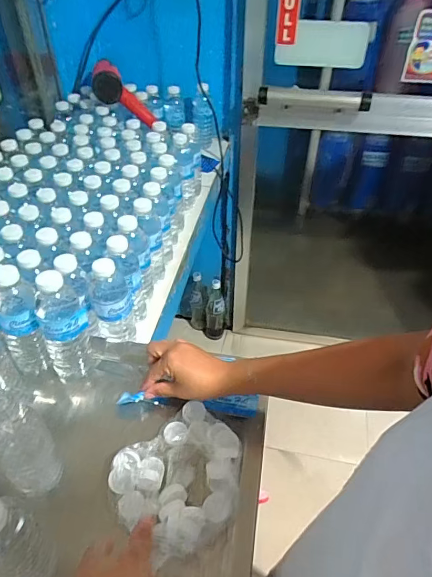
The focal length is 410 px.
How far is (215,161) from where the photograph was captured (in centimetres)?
119.7

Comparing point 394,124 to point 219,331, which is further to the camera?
point 219,331

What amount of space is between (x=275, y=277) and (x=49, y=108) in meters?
1.263

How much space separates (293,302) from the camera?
205.7 centimetres

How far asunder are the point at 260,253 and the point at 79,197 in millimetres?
1397

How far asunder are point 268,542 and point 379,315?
126.0 cm

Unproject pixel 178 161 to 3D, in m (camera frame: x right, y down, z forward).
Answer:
(-0.082, -0.276, 0.917)

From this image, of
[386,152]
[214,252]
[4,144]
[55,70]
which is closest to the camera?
[4,144]

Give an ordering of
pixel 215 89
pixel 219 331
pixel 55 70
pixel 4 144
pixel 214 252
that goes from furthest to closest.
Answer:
pixel 219 331, pixel 214 252, pixel 215 89, pixel 55 70, pixel 4 144

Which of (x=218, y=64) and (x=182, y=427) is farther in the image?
(x=218, y=64)

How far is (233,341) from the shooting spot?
1.809m

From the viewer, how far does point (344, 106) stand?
111.0cm

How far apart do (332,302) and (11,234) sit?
1.709m

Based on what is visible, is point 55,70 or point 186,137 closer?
point 186,137

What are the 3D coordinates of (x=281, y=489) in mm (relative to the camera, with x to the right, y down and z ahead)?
(229, 701, 1397)

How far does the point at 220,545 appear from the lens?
446mm

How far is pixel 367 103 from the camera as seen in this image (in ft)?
3.604

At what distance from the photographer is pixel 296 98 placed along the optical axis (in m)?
1.096

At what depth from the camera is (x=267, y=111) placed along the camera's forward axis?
1.151 meters

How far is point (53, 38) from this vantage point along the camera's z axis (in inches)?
41.87

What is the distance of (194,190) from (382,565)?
2.909 ft

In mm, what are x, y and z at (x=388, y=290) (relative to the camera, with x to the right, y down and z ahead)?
(893, 13, 2140)

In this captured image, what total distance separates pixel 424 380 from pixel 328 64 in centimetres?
100.0
